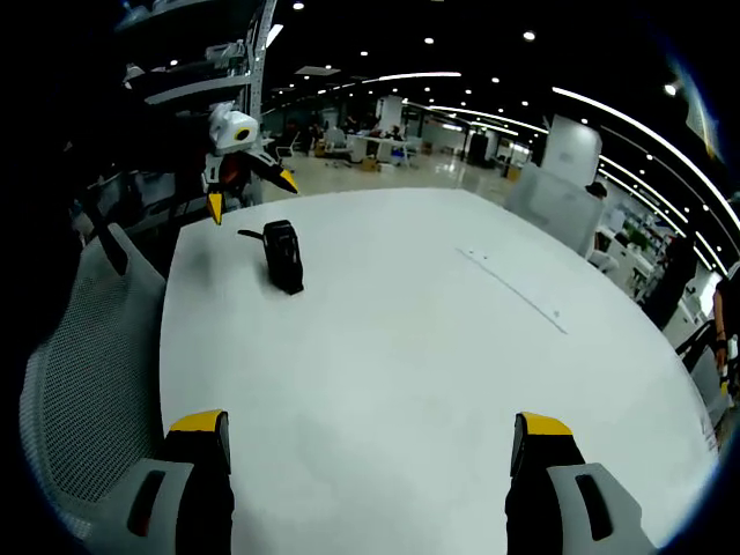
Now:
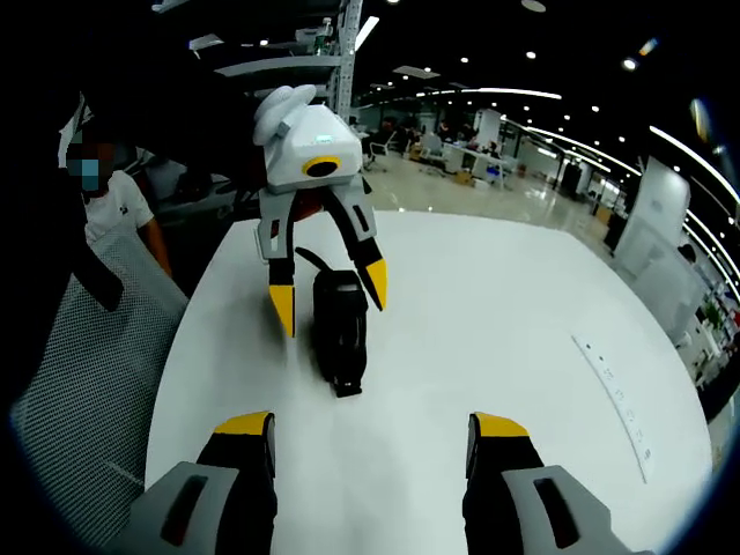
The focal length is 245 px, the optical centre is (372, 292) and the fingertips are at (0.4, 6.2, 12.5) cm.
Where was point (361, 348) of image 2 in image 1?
[298, 263]
